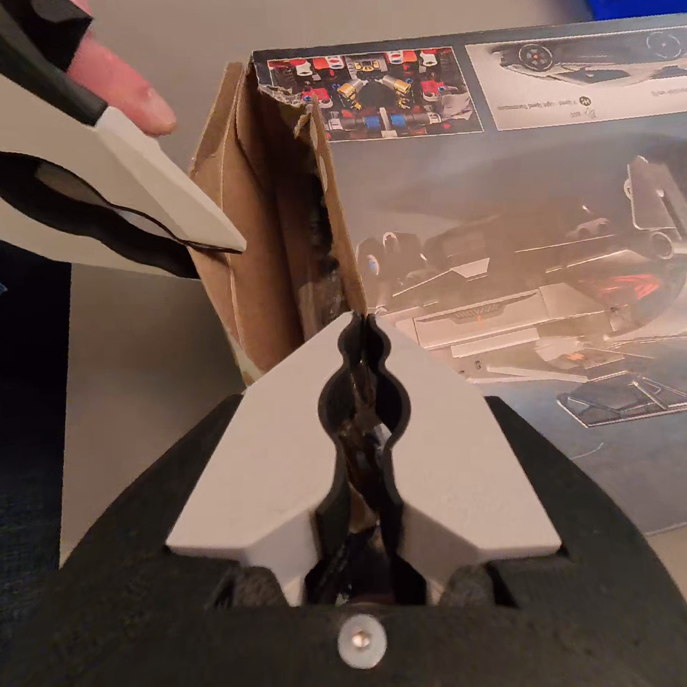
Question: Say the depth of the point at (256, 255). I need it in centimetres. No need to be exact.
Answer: 18 cm

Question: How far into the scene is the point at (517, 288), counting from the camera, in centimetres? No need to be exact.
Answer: 18 cm

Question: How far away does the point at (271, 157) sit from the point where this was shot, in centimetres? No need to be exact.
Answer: 20 cm

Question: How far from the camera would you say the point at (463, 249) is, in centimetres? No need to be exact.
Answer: 19 cm

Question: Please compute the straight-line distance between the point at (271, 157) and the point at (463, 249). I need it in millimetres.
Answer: 100 mm

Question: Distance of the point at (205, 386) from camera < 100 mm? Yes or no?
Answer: No

